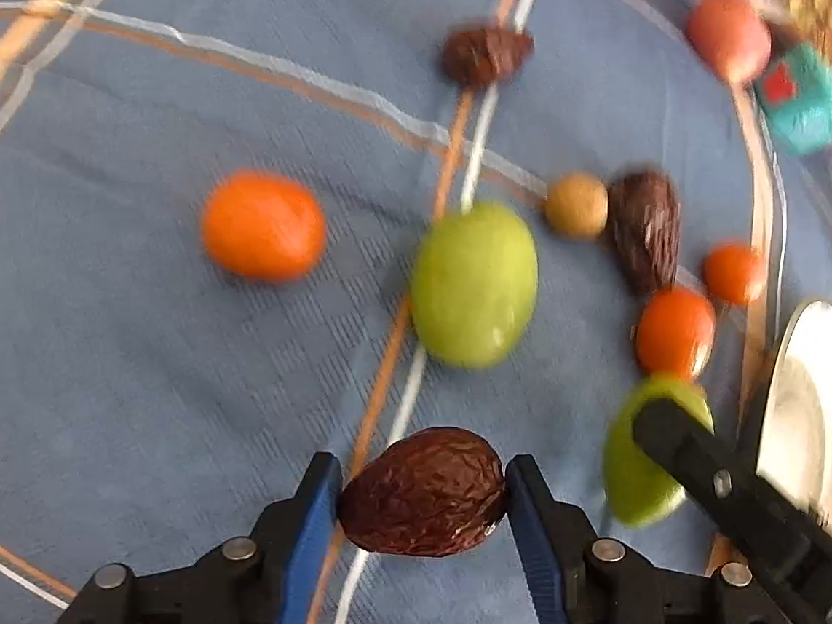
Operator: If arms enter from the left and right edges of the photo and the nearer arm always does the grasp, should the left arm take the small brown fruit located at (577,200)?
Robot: no
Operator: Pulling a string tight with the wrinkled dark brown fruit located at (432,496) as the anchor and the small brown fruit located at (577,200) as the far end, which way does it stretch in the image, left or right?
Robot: right
